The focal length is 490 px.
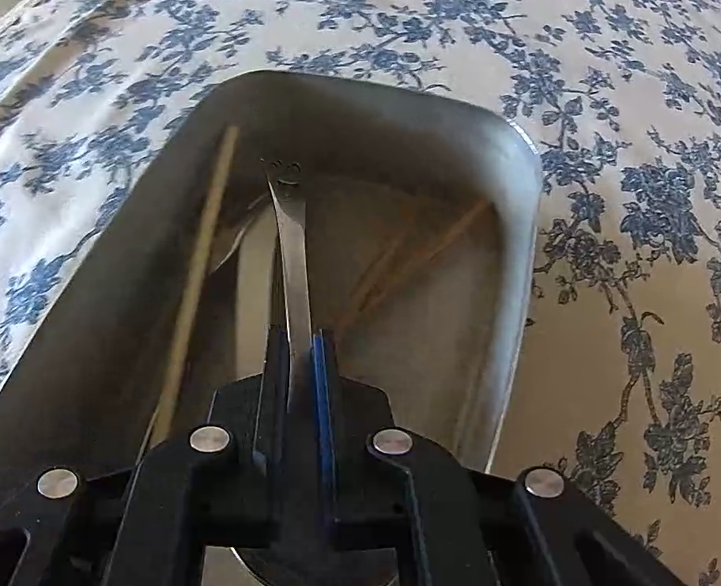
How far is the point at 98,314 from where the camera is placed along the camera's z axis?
136 millimetres

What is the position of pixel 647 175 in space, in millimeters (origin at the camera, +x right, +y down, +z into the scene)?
(150, -54, 215)

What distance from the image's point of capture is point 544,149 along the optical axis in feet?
0.735

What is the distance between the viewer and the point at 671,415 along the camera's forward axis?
15.7 centimetres

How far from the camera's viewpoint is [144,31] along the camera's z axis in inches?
11.39

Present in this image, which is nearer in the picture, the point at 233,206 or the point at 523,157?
the point at 523,157

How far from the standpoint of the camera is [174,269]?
166 millimetres

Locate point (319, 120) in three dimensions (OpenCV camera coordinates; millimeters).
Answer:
(-15, -67, 182)

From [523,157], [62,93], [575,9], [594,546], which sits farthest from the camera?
[575,9]

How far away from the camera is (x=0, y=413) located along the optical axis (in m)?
0.106

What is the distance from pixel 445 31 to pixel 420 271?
179mm

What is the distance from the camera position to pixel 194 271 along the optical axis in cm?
16.3

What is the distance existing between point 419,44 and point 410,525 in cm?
27.6

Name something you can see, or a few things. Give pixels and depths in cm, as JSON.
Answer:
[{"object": "steel spoon", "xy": [295, 262], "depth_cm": 14.9}, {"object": "pale wooden chopstick", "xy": [207, 246], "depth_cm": 16.6}]

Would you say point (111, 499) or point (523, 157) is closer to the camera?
point (111, 499)

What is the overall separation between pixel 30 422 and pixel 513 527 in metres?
0.130

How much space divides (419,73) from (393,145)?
0.330 feet

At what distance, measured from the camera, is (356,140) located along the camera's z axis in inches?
7.31
